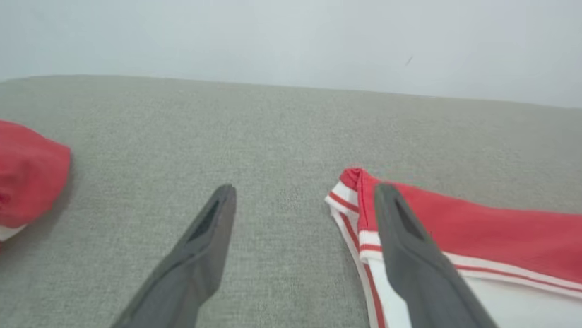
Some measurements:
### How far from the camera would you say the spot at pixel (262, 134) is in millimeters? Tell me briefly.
318 mm, roughly.

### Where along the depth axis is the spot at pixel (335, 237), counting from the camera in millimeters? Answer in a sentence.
I'd say 223 mm.

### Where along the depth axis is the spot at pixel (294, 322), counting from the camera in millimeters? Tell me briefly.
Depth: 179 mm.

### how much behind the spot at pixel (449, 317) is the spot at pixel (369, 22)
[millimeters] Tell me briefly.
Close to 509 mm.

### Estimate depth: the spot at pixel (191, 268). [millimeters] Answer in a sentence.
I'd say 78 mm.

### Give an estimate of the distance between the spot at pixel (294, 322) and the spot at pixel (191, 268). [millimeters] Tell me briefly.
About 121 mm.

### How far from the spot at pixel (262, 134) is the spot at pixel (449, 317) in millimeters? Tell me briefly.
Roughly 267 mm in a straight line.

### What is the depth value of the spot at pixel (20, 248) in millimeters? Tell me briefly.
Estimated at 201 mm.

